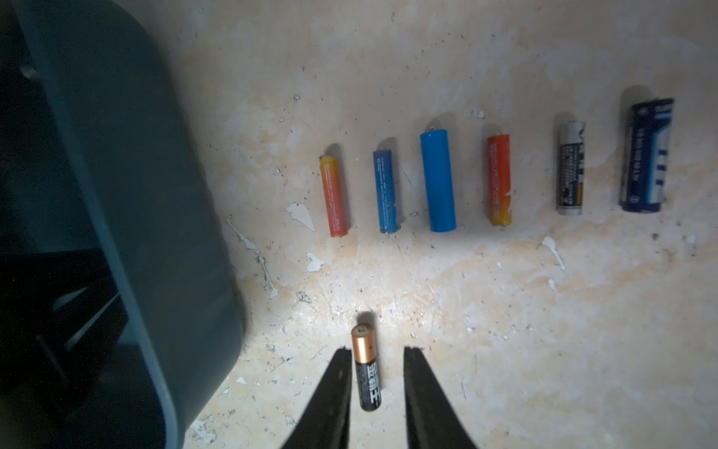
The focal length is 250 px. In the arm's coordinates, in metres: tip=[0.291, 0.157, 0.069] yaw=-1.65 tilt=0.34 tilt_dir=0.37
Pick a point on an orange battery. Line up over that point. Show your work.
Orange battery: at (327, 162)
Spot straight below the gripper: (382, 293)
Error right in the image ~ -0.030 m
Error up in the image ~ 0.072 m
Image right, in the arm's axes = (cos(yaw), sin(yaw)) = (cos(-1.65), sin(-1.65)) = (-0.079, -0.997)
Image up, in the arm's axes = (-sin(yaw), cos(yaw)) = (0.997, -0.079)
Move = error right * image right + error up * image up = -0.030 * (-0.079, -0.997) + 0.072 * (0.997, -0.079) = (0.074, 0.024) m
New position = tip + move = (0.291, 0.157) + (0.074, 0.024) = (0.365, 0.181) m
Distance to move = sqrt(0.074**2 + 0.024**2) = 0.078 m
Lined up before moving (within 0.02 m)? 0.078 >= 0.02, so no
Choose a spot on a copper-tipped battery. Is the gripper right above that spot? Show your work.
Copper-tipped battery: at (362, 332)
Spot straight below the gripper: (382, 293)
Error right in the image ~ -0.010 m
Error up in the image ~ -0.020 m
Image right, in the arm's axes = (cos(yaw), sin(yaw)) = (cos(-1.65), sin(-1.65)) = (-0.079, -0.997)
Image up, in the arm's axes = (-sin(yaw), cos(yaw)) = (0.997, -0.079)
Move = error right * image right + error up * image up = -0.010 * (-0.079, -0.997) + (-0.020) * (0.997, -0.079) = (-0.019, 0.012) m
New position = tip + move = (0.291, 0.157) + (-0.019, 0.012) = (0.272, 0.169) m
Distance to move = sqrt((-0.019)**2 + 0.012**2) = 0.022 m
Lined up (within 0.02 m)? 0.022 >= 0.02, so no
